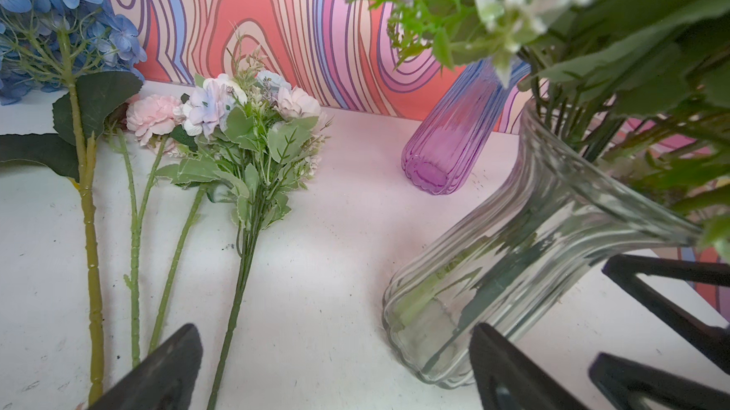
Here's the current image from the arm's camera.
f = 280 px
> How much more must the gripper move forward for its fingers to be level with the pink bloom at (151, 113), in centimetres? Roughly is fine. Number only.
27
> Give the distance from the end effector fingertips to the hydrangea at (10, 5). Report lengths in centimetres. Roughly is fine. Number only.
43
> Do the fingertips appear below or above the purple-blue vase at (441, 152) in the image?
Below
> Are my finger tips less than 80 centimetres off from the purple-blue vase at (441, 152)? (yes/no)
Yes
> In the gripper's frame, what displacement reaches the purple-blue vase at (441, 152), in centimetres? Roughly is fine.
16 to the right / 6 down / 32 forward
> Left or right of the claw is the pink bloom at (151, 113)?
left
